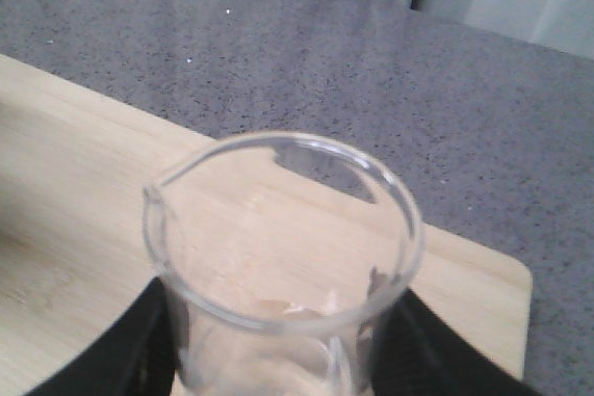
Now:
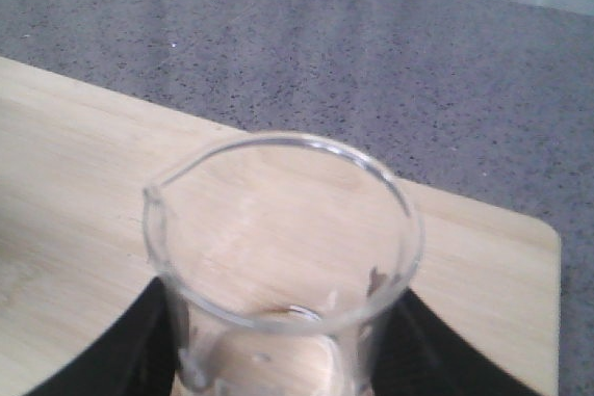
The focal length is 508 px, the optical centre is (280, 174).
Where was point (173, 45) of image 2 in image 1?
[188, 60]
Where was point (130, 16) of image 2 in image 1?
[148, 27]
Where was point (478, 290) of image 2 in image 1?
[456, 319]
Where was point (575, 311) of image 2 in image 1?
[540, 341]
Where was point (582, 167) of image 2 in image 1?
[557, 207]
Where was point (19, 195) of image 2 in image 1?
[53, 205]
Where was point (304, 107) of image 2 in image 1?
[309, 131]
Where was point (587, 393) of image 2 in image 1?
out of view
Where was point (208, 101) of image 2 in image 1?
[220, 119]
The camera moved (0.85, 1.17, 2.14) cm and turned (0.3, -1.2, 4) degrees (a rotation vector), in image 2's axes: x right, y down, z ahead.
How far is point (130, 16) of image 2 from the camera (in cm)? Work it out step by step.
In image 1: (148, 27)
Lens distortion: small
With the camera's turn undone = (148, 27) rotated by (-0.3, 1.2, -4) degrees = (150, 40)
Shift in y = 40 − 16 = 24 px
Pixels from centre = 40 − 174 = -134 px
Depth = (focal length × move down − pixels from centre × move ahead) ÷ shift = (508 × 1.17 − (-134) × 2.14) ÷ 24 = (594.36 − (-286.76)) ÷ 24 = 881.12 ÷ 24 = 36.7 cm
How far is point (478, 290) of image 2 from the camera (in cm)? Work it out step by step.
In image 1: (456, 319)
Lens distortion: small
With the camera's turn undone = (456, 319) rotated by (-0.3, 1.2, -4) degrees = (478, 310)
Shift in y = 310 − 290 = 20 px
Pixels from centre = 310 − 174 = 136 px
Depth = (focal length × move down − pixels from centre × move ahead) ÷ shift = (508 × 1.17 − 136 × 2.14) ÷ 20 = (594.36 − 291.04) ÷ 20 = 303.32 ÷ 20 = 15.2 cm
